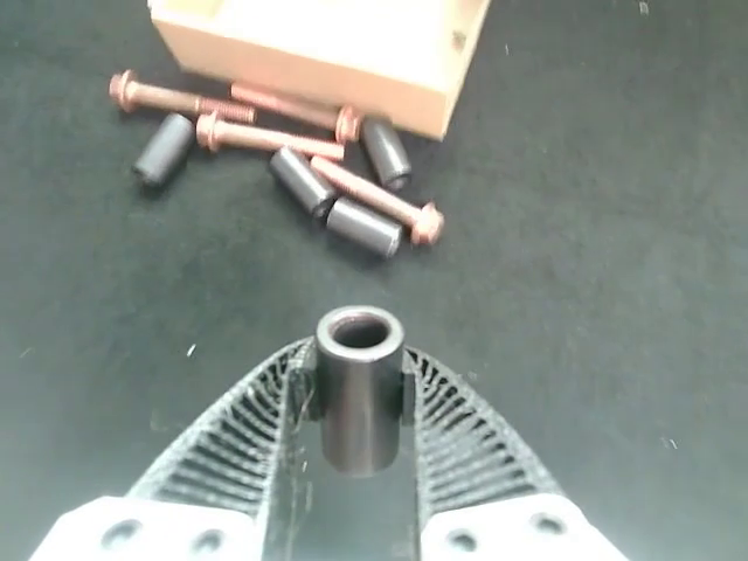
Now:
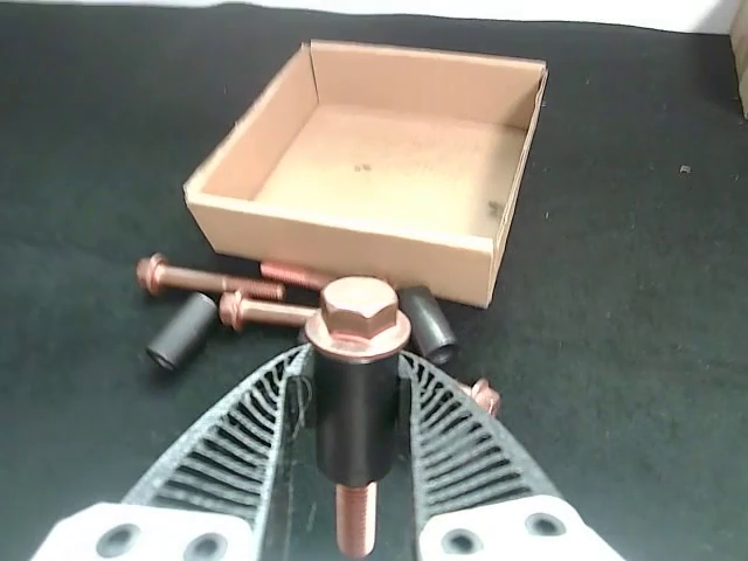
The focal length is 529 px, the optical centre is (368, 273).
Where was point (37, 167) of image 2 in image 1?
out of view
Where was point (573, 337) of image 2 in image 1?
[511, 169]
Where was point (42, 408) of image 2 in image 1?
[40, 216]
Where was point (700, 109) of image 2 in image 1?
out of view
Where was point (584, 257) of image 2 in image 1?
[534, 94]
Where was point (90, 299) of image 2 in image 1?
[65, 113]
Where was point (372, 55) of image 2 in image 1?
out of view
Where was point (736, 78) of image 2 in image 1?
out of view
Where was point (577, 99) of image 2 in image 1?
out of view
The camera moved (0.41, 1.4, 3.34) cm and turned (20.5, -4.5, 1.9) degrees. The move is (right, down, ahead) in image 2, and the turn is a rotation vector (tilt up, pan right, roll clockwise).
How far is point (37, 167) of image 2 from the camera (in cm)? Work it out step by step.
Same point in image 1: out of view, so can't triangulate
Depth: about 37.6 cm
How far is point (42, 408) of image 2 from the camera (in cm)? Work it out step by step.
Same point in image 1: (40, 216)
Lens distortion: small
Without the rotation = (40, 216) rotated by (-20.5, 4.5, -1.9) degrees = (88, 417)
Parallax in x = 88 - 42 = 46 px
Pixels from centre = 88 - 368 = -280 px
Depth = (focal length * move right - pixels from centre * move ahead) / parallax = (529 * 0.41 - (-280) * 3.34) / 46 = (216.89 - (-935.2)) / 46 = 1152.09 / 46 = 25.0 cm
